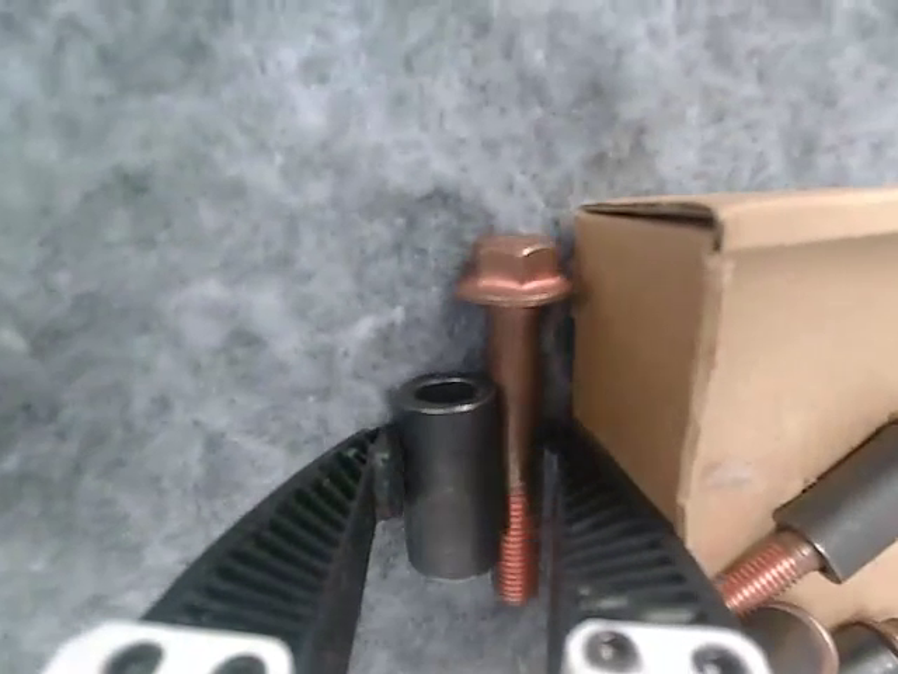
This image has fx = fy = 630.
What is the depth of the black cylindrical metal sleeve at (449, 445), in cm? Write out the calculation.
Real span ≈ 3.6 cm
Edge pixels: (444, 374), (459, 578)
Span in pixels = sqrt((459 - 444)^2 + (578 - 374)^2) = 205 px
Depth = focal length * real span / span in pixels = 630 * 3.6 / 205 = 11.1 cm
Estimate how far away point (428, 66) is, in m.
0.111
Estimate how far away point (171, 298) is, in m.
0.108
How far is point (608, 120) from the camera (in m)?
0.120
